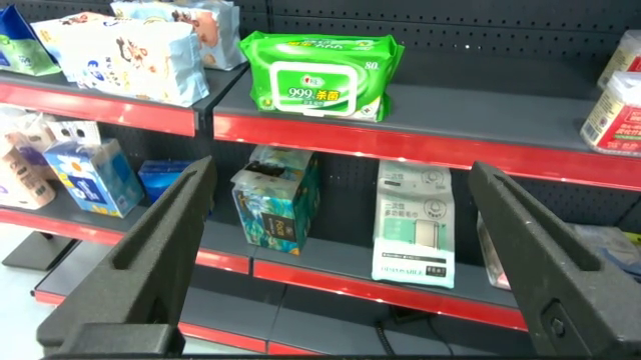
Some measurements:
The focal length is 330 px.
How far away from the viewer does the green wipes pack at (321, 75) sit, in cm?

Approx. 42 centimetres.

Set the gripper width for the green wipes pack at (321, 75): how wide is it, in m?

Approx. 0.11 metres.

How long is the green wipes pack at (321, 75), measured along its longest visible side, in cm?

Approx. 18 centimetres.

